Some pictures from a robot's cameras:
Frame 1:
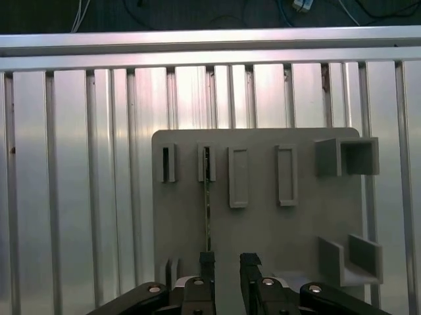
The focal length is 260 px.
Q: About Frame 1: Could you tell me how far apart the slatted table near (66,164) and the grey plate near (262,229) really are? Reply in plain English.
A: The distance from the slatted table near (66,164) to the grey plate near (262,229) is 20.2cm.
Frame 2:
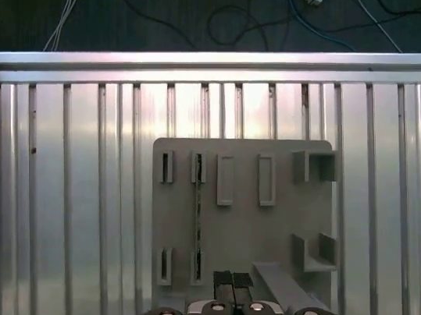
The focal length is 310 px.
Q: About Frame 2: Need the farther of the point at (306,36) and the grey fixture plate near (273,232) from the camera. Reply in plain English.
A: Between the point at (306,36) and the grey fixture plate near (273,232), the object deeper in the scene is the point at (306,36).
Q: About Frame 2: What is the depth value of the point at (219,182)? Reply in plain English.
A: Measured from the camera, the point at (219,182) is 34.2cm away.
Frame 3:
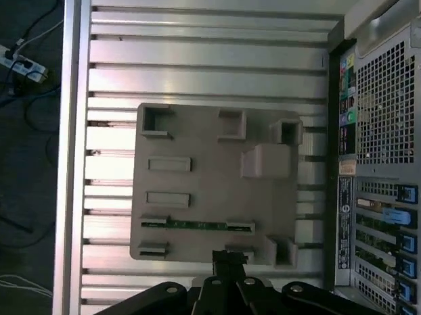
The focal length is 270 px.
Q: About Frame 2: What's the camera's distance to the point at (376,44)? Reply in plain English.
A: The point at (376,44) appears at a camera distance of 124.1cm.
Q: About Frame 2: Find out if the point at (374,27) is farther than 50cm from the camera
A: yes
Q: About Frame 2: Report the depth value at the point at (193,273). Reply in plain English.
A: Along the camera's viewing axis, the point at (193,273) is 32.7cm out.
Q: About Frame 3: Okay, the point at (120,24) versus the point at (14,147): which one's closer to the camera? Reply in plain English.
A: Comparing the point at (120,24) and the point at (14,147), the smaller distance from the camera belongs to the point at (120,24).
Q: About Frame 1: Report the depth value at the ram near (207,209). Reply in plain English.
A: The z-distance from the camera to the ram near (207,209) is 24.9cm.
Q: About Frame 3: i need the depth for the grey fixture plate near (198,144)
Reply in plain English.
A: The distance between the lens and the grey fixture plate near (198,144) is 35.3cm.
